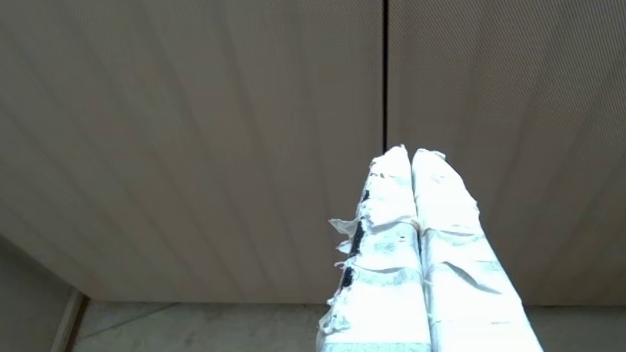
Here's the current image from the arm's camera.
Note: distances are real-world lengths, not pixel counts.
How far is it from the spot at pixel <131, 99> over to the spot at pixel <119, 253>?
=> Somewhere around 29.9 cm.
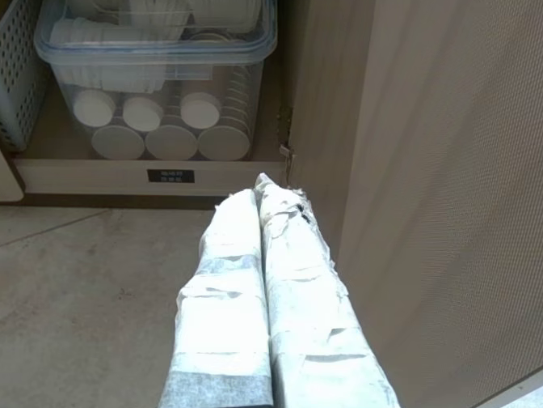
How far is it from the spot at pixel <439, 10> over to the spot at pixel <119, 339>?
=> Somewhere around 63.3 cm.
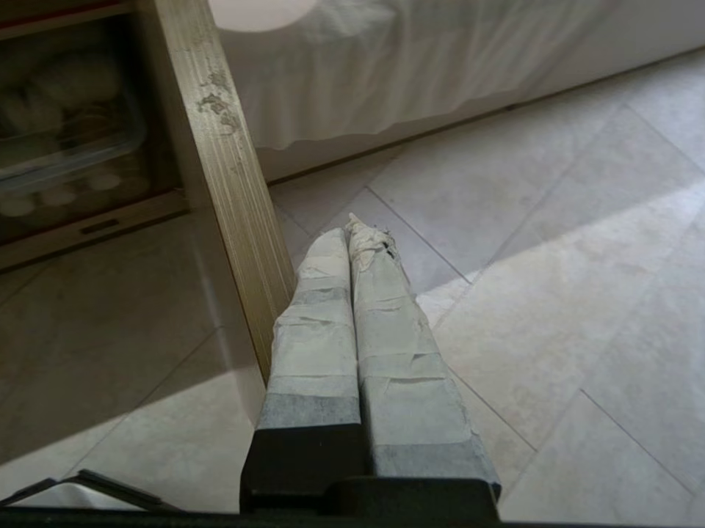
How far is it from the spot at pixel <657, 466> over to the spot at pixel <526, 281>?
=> Somewhere around 46.4 cm.
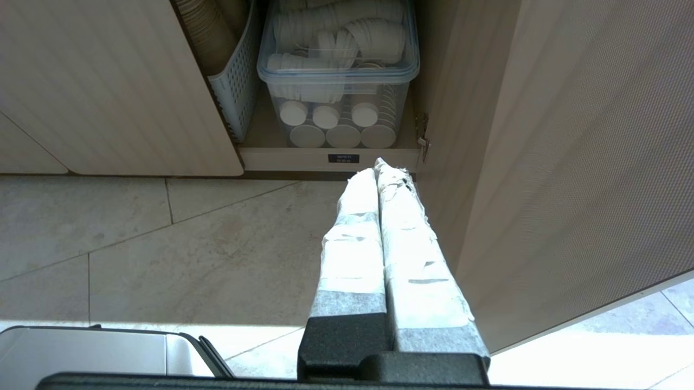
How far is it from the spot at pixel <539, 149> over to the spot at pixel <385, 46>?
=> Somewhere around 52.4 cm.
